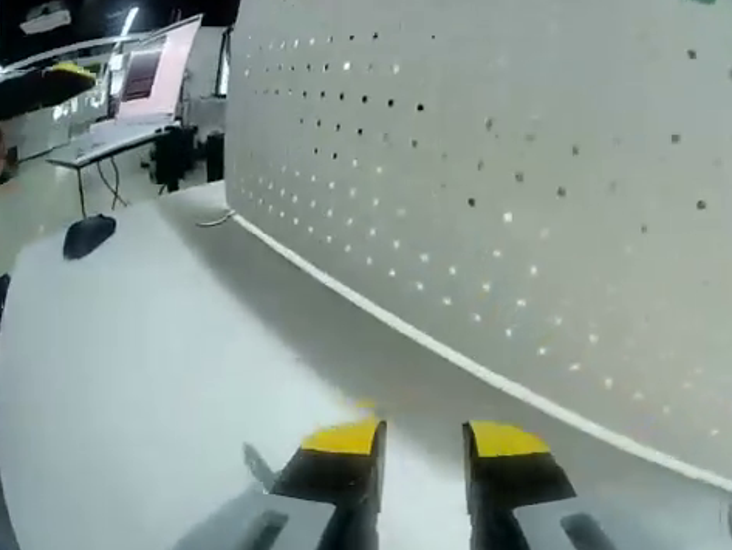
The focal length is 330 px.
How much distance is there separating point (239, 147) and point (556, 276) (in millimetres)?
380

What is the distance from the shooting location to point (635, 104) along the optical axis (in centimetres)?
10.4

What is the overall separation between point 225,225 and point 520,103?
15.39 inches

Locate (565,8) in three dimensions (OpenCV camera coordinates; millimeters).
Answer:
(98, -143, 105)

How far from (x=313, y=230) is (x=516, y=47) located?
9.21 inches

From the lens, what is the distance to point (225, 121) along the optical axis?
0.386 m

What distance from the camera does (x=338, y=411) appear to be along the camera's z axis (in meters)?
0.199

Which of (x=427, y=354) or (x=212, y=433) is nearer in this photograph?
(x=212, y=433)

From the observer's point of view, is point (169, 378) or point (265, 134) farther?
point (265, 134)

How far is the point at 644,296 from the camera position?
131 mm

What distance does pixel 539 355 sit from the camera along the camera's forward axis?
0.629 ft

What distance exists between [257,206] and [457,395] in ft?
0.997

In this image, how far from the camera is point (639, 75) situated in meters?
0.095

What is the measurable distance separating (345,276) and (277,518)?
250 millimetres

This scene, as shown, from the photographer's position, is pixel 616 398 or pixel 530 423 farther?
pixel 530 423

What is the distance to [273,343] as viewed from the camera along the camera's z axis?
0.247 meters

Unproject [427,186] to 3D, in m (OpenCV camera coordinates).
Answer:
(0.040, -0.058, 0.208)

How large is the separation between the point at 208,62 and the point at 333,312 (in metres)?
6.027

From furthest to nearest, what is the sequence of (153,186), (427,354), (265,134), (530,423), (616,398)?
(153,186) > (265,134) > (427,354) > (530,423) > (616,398)

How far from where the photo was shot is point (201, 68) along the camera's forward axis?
13.706 feet

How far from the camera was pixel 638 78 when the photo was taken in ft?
0.316

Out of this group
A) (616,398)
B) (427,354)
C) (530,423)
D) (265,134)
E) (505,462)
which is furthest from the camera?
(265,134)

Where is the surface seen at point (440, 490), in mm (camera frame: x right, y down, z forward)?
(37, 122, 152)
